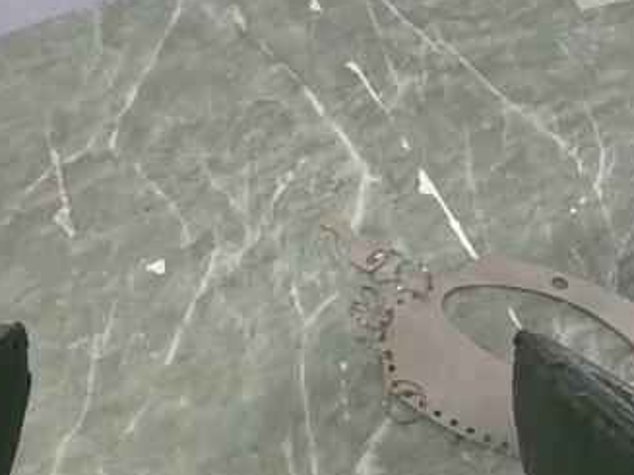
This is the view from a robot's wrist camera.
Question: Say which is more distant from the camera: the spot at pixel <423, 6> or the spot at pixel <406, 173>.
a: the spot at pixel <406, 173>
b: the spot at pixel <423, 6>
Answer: b

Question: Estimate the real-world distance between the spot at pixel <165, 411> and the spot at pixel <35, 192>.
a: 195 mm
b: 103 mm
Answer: a

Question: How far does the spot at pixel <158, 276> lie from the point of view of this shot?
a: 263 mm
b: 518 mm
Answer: b

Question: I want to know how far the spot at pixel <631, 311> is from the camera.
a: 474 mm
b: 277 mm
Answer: a

